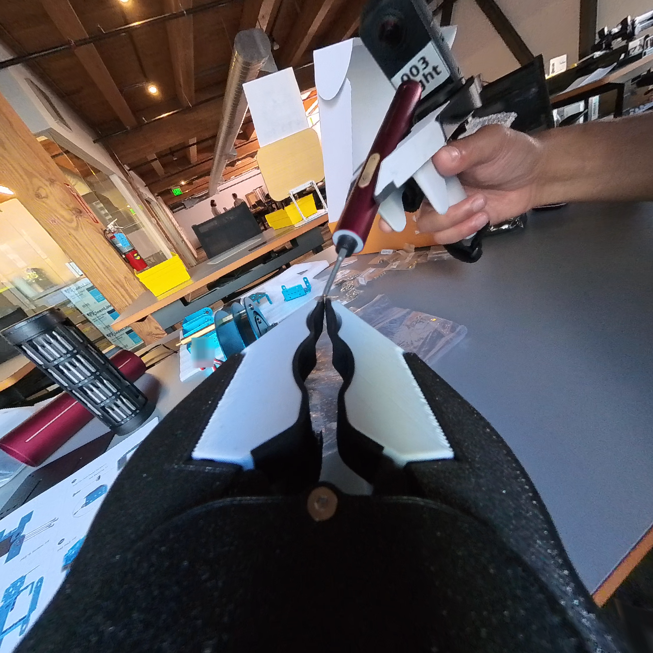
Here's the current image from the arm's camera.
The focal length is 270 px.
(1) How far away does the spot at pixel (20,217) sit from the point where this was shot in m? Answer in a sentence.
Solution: The z-distance from the camera to the spot at pixel (20,217) is 3.04 meters.
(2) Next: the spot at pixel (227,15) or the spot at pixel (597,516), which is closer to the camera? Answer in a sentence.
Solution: Comparing the spot at pixel (227,15) and the spot at pixel (597,516), the smaller distance from the camera belongs to the spot at pixel (597,516).
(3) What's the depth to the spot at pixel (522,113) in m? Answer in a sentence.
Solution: The range from the camera to the spot at pixel (522,113) is 1.73 meters.
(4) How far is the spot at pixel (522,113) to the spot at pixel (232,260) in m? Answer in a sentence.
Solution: The real-world distance between the spot at pixel (522,113) and the spot at pixel (232,260) is approximately 2.03 meters.
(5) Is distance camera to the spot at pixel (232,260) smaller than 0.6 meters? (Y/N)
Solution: N
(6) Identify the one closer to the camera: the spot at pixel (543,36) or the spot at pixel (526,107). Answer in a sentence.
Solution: Out of the spot at pixel (543,36) and the spot at pixel (526,107), closest to the camera is the spot at pixel (526,107).
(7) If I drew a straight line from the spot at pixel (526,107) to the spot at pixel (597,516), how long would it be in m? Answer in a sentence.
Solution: The Euclidean distance from the spot at pixel (526,107) to the spot at pixel (597,516) measures 2.41 meters.
